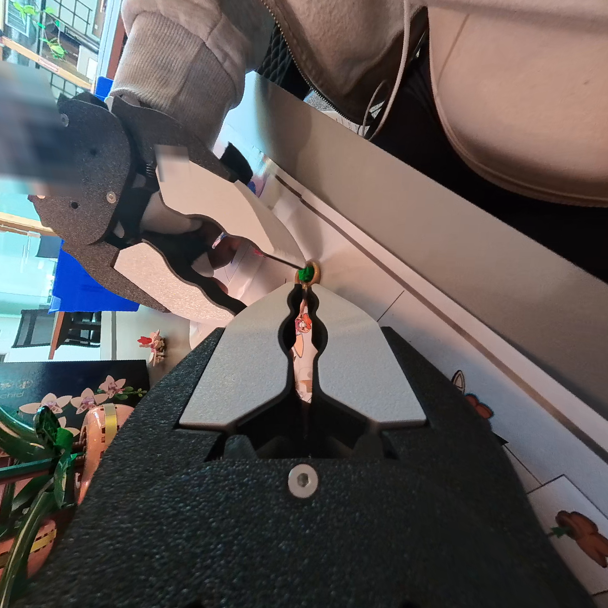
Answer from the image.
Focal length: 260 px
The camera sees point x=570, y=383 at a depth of 3 inches.
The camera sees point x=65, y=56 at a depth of 157 inches.
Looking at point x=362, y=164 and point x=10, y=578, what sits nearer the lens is point x=362, y=164.
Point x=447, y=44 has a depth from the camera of 6 inches.
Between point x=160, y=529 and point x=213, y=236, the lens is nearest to point x=160, y=529.
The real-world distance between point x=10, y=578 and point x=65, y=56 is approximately 260 inches.
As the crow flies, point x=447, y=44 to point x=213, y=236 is 8 inches.
